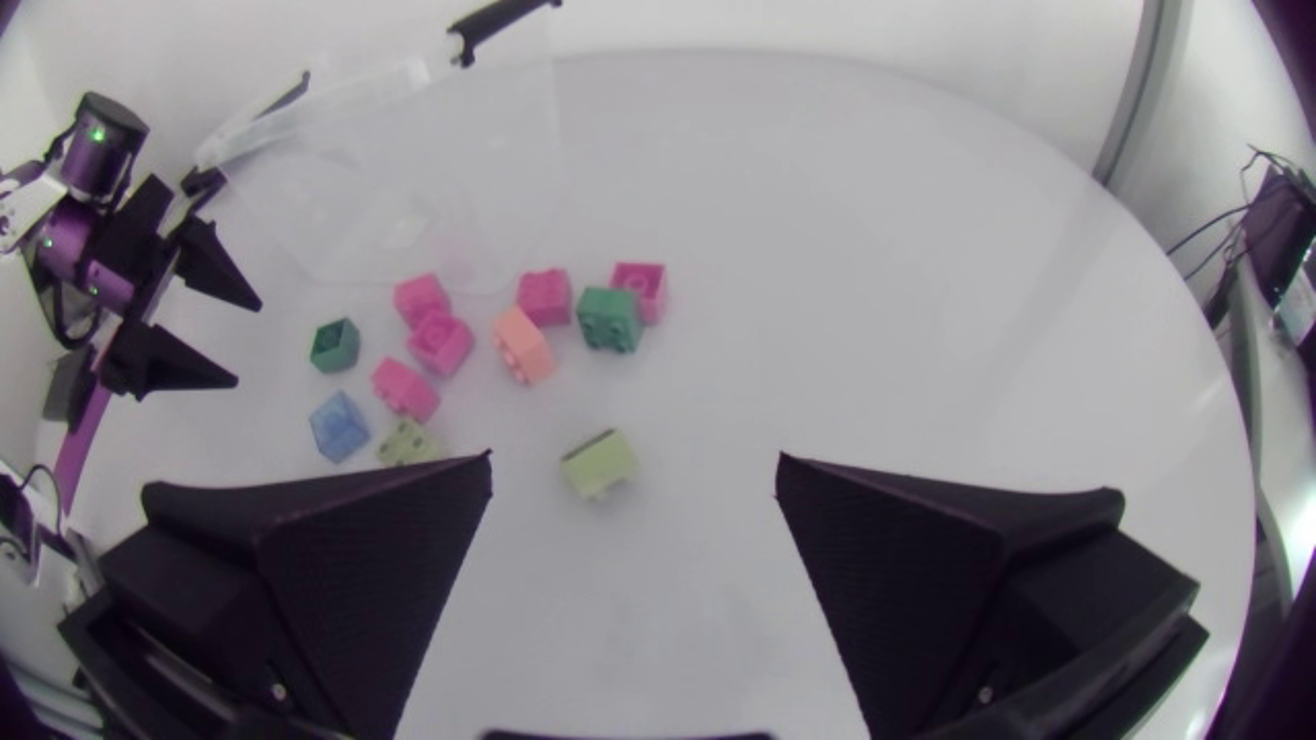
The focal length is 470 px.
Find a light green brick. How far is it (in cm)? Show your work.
Location: (601, 463)
Opposite edges: (570, 484), (628, 445)
Size in the image = sqrt((628 - 570)^2 + (484 - 445)^2) = 70 px
Real size ≈ 3.1 cm
Depth = focal length * real size / size in the image = 470 * 3.1 / 70 = 20.8 cm
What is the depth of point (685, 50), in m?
0.583
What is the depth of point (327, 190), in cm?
25.8
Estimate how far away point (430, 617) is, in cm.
6.9
